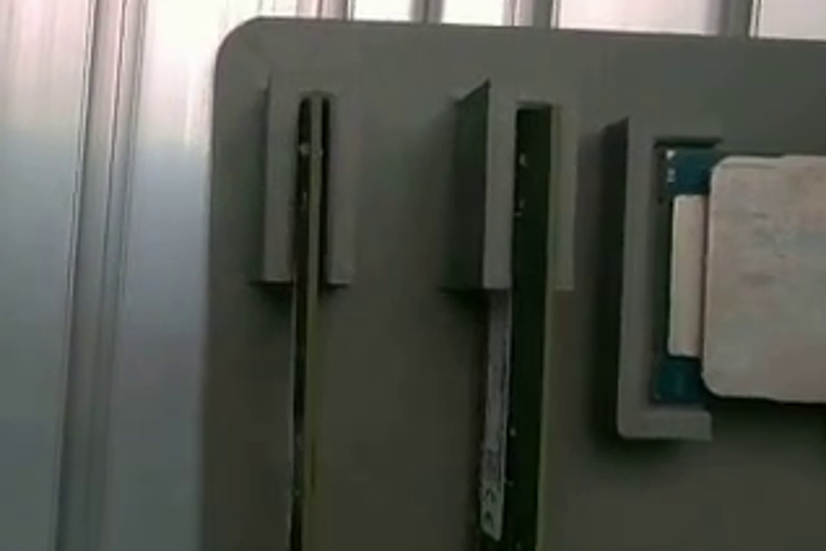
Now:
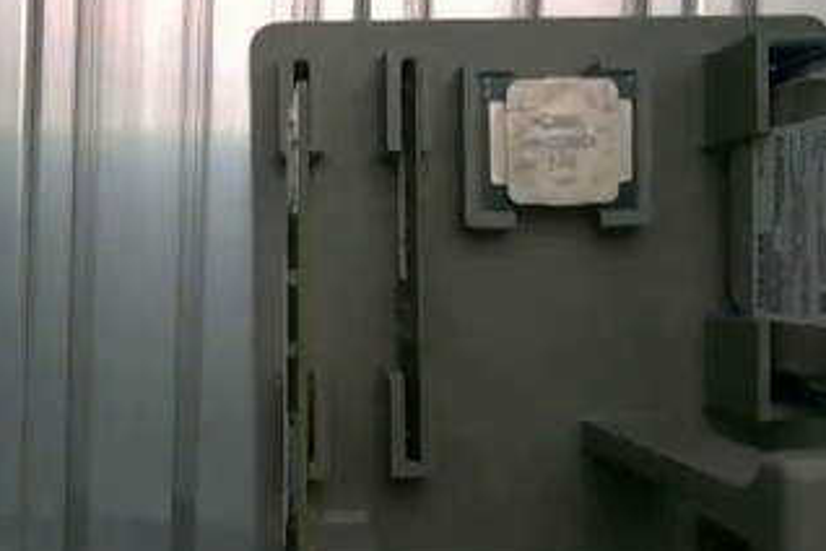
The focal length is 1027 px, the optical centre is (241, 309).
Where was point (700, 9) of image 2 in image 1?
out of view
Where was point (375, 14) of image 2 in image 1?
[453, 5]
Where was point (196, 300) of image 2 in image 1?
[88, 532]
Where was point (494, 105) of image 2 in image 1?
[685, 201]
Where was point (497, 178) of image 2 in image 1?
[682, 342]
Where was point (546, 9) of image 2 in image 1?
[765, 14]
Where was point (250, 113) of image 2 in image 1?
[209, 183]
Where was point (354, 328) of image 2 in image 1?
out of view
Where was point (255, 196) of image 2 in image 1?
[211, 343]
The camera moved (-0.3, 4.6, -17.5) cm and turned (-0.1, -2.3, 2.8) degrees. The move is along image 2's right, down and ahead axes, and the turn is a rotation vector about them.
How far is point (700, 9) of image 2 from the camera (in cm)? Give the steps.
Match in image 1: out of view, so can't triangulate
Depth: about 36.8 cm
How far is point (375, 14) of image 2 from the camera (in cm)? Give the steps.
Match in image 1: (453, 5)
Lens distortion: small
Corrected for the turn = (453, 5) rotated by (0.1, 2.3, -2.8) degrees = (481, -11)
Parallax in x = 481 - 375 = 106 px
Pixels from centre = 481 - 241 = 240 px
Depth = (focal length * move right - pixels from centre * move ahead) / parallax = (1027 * (-0.3) - 240 * (-17.5)) / 106 = (-308.1 - (-4200)) / 106 = 3891.9 / 106 = 36.7 cm
